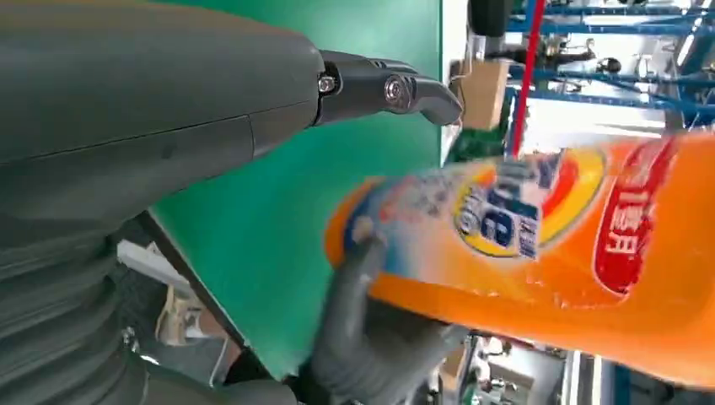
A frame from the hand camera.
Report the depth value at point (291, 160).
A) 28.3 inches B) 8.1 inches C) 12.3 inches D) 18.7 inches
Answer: D)
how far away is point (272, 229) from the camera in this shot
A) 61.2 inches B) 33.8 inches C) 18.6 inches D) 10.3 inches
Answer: C)
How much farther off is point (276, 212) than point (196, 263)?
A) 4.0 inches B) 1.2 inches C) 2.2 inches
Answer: A)
